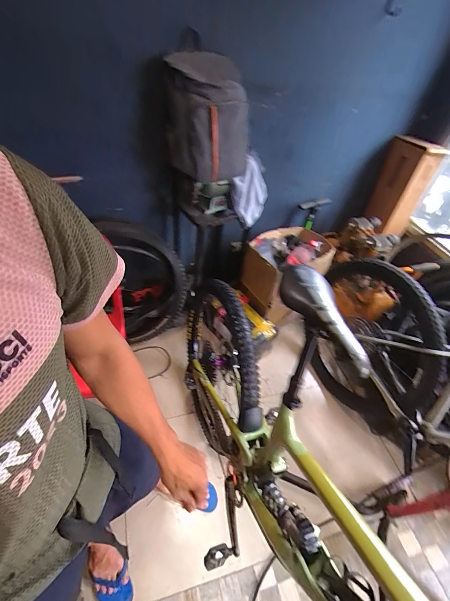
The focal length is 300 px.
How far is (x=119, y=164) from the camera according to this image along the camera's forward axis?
1381 millimetres

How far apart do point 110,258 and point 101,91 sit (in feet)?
3.832

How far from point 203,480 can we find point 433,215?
2.390 meters

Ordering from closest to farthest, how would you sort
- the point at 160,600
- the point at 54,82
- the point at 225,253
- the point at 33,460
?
the point at 33,460 → the point at 160,600 → the point at 54,82 → the point at 225,253

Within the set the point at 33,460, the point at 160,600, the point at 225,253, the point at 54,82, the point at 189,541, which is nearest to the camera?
the point at 33,460

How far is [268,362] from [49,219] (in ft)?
5.206

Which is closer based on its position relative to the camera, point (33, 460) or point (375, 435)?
point (33, 460)

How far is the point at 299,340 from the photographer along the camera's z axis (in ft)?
5.498

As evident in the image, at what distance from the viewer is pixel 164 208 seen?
4.797 ft

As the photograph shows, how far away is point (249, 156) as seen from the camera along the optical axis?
1202 millimetres

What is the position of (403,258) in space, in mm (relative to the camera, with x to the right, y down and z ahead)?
(1019, -237, 1692)

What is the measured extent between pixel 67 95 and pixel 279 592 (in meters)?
2.061

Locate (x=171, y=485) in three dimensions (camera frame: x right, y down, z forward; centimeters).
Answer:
(-9.3, 32.2, 51.4)

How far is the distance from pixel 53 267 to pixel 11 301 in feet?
0.162

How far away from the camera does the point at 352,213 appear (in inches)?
68.31

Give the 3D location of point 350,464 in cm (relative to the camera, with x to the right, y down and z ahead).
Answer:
(57.9, 75.6, 137.0)

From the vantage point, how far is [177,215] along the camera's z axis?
1.456 metres

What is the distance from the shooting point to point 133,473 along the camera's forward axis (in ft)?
2.019

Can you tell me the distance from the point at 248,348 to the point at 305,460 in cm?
34.5

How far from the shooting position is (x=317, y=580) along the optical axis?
642 millimetres

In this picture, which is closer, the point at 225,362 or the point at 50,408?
the point at 50,408

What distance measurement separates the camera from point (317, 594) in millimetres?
601

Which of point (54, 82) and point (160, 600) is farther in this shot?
point (54, 82)
